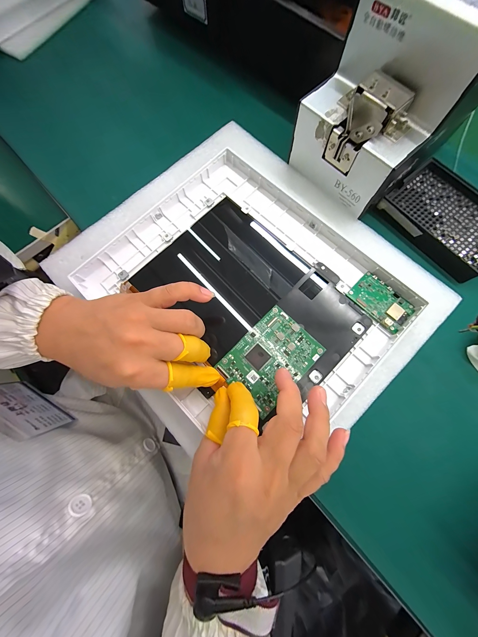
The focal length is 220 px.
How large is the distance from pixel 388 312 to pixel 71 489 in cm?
37.2

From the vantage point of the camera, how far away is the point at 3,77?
1.582 ft

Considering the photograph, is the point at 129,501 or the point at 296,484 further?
the point at 129,501

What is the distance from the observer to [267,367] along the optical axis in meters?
0.22

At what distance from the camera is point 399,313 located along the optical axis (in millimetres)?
236

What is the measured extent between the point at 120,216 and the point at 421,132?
34.7 centimetres

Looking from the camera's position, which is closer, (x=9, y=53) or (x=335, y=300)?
(x=335, y=300)

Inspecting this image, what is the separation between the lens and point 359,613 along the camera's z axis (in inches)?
16.77

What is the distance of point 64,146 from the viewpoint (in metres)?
0.65

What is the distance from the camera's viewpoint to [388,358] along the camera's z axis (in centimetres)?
23.4

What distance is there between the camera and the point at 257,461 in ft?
0.50

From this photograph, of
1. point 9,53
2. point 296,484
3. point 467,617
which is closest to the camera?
point 296,484

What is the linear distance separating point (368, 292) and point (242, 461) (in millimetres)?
211

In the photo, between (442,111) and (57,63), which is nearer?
(442,111)

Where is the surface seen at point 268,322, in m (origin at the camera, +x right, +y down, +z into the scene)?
(0.031, 0.004, 0.235)

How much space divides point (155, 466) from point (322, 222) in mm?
373

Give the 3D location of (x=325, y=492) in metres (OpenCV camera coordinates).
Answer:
(0.087, 0.176, 0.224)

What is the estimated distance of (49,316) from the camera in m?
0.18

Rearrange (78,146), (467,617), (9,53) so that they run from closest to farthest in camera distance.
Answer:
(467,617), (9,53), (78,146)

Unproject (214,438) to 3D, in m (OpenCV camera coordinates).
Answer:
(-0.020, 0.100, 0.184)

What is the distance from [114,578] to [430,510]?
0.29 meters

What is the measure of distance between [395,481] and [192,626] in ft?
0.71

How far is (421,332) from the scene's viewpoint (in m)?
0.24
